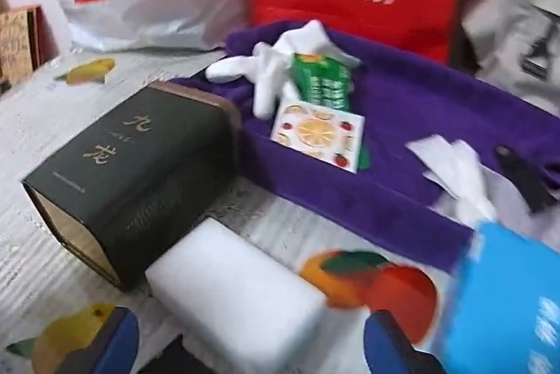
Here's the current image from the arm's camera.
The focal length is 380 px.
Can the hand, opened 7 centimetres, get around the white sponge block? yes
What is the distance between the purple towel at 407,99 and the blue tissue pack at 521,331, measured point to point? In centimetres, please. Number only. 27.0
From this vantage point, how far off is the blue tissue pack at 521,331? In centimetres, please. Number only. 12.4
